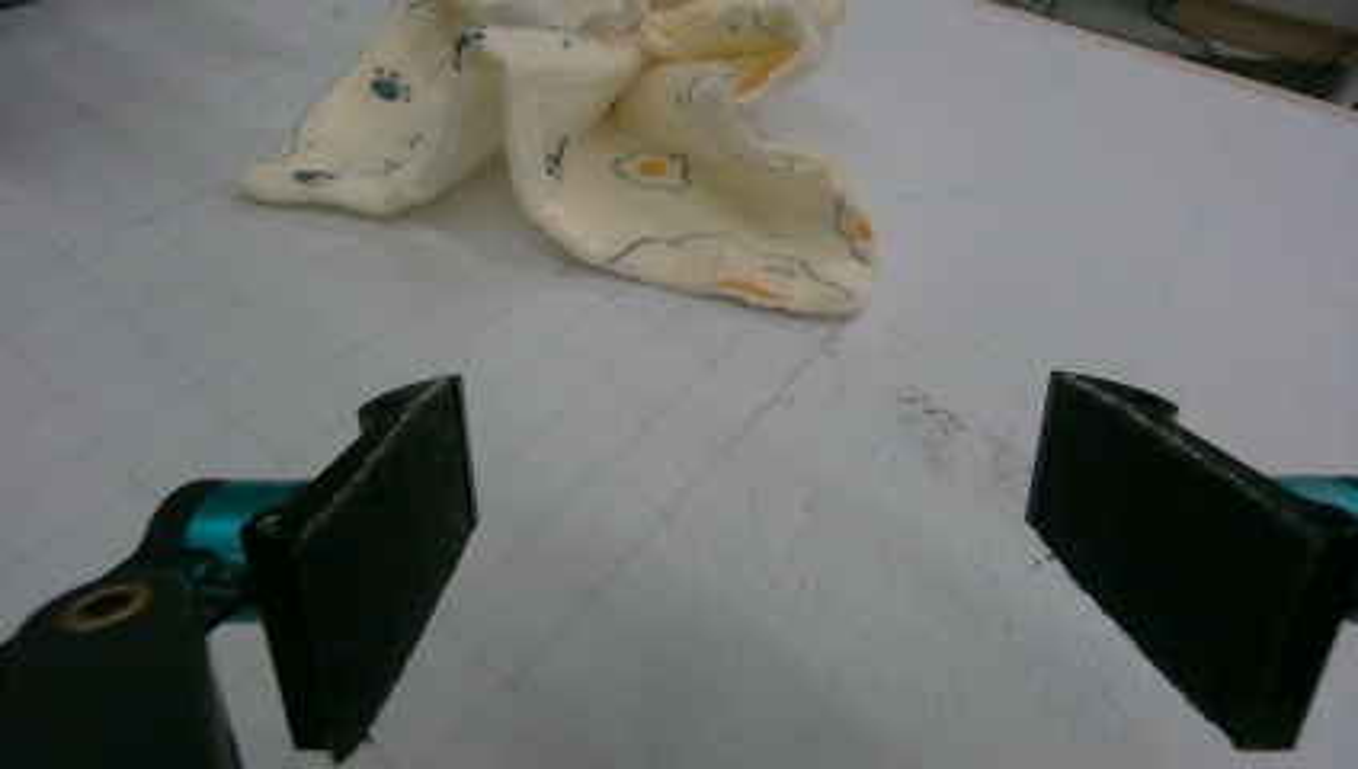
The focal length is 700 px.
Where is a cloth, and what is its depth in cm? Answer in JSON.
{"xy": [590, 88], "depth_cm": 22.0}
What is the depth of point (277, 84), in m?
0.28
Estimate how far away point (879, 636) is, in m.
0.14
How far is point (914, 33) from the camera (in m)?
0.35
